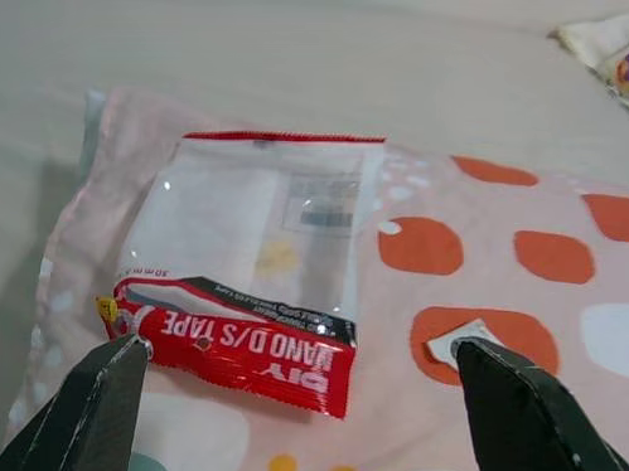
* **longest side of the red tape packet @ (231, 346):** 5 inches
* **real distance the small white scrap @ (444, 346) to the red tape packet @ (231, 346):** 4 inches
